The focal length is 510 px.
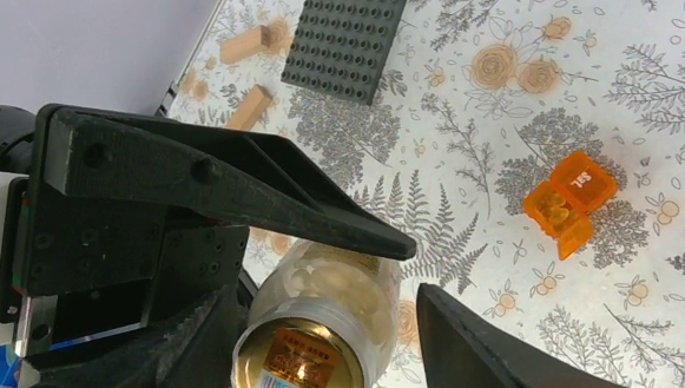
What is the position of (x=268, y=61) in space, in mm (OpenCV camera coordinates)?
(-89, -157, 619)

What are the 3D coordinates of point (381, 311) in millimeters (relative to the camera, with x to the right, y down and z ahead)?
(12, 38, 162)

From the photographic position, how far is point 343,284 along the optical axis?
0.158m

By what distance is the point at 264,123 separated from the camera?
60.9 centimetres

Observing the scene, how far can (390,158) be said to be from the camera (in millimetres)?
497

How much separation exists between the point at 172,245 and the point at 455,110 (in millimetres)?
329

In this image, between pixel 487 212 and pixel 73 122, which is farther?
pixel 487 212

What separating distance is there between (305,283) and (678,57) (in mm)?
343

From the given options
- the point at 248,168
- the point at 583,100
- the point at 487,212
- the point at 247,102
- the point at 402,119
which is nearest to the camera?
the point at 248,168

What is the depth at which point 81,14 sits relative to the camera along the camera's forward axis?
2.203 ft

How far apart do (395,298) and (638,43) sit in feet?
1.038

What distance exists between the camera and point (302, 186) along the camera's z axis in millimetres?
206

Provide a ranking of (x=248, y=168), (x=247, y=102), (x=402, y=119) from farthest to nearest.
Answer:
(x=247, y=102), (x=402, y=119), (x=248, y=168)

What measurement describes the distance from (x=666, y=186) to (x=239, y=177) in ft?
1.054

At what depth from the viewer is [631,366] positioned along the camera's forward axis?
0.355m

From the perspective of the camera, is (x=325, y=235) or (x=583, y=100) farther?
(x=583, y=100)

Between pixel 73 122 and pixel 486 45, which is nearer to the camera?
pixel 73 122

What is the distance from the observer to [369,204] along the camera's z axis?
19.92 inches

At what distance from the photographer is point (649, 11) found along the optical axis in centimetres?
38.1

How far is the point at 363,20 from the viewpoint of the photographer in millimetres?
530

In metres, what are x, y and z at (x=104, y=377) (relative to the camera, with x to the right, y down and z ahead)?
(-0.037, 0.029, 0.077)

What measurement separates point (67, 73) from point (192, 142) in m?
0.636

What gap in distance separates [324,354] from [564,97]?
0.346 m
